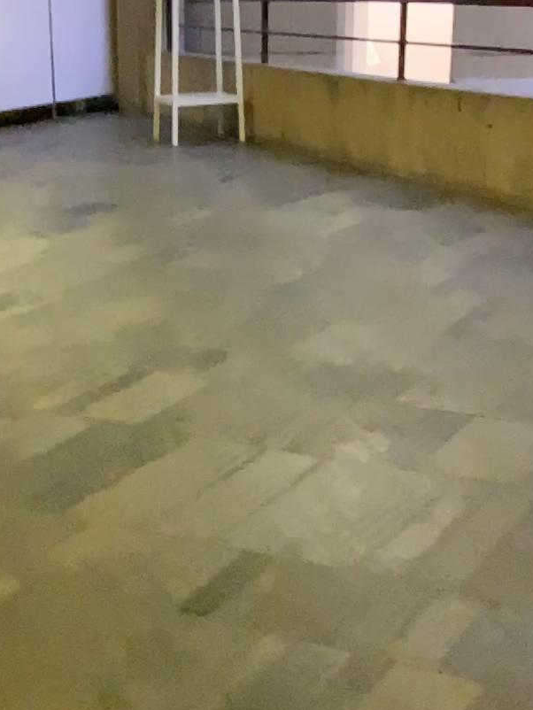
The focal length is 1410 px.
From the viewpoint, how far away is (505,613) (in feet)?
8.06

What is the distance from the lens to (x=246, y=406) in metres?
3.57

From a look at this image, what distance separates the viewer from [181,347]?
4125 mm

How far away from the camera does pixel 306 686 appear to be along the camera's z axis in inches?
86.3

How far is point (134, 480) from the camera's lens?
3047 millimetres

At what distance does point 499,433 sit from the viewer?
11.2 ft
